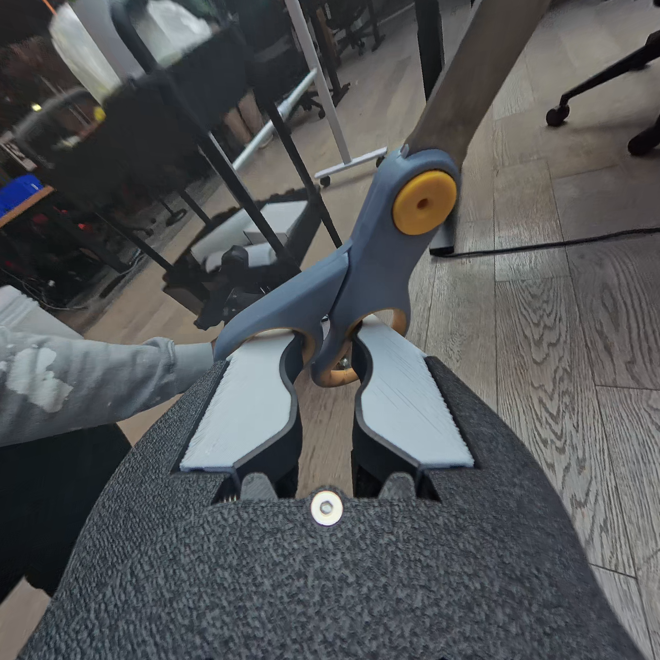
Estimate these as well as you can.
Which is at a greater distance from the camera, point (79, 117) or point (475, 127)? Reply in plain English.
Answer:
It's point (79, 117).
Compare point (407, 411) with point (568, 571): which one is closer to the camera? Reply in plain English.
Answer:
That's point (568, 571).
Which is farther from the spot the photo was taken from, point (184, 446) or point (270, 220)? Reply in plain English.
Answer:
point (270, 220)
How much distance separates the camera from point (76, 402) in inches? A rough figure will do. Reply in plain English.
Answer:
Maybe 13 inches.
